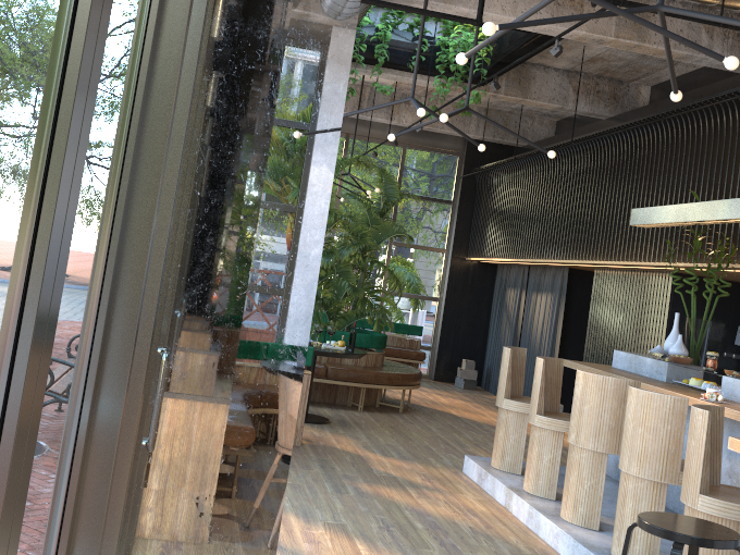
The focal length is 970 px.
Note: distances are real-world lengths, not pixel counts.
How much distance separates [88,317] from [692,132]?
831cm

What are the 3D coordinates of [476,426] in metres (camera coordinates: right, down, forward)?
(1.23, 1.70, 11.30)

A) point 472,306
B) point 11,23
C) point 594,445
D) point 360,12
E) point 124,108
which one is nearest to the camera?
point 11,23

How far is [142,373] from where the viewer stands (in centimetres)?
232

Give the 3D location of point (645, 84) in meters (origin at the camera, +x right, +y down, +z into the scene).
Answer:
(3.51, -2.45, 12.07)

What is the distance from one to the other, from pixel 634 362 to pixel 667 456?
281cm

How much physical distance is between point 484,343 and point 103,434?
47.9ft

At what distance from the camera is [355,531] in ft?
19.6

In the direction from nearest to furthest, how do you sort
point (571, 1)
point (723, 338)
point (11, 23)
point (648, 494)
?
point (11, 23) → point (648, 494) → point (571, 1) → point (723, 338)

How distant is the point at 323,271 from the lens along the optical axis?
12072mm

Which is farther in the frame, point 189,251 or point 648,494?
point 648,494

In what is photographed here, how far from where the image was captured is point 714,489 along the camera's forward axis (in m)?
4.97

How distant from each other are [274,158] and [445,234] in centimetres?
1375

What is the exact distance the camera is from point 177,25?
1.60m

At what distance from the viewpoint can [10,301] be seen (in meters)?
0.79

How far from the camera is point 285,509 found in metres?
6.24

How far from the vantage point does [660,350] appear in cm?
779

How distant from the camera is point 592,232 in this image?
1094 centimetres

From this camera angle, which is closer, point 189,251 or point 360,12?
point 189,251

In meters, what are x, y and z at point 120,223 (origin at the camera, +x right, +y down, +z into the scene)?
(-0.39, -0.09, 1.53)

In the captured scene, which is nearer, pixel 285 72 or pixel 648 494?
pixel 285 72

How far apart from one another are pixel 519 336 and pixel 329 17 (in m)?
12.2

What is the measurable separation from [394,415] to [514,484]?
13.0 ft
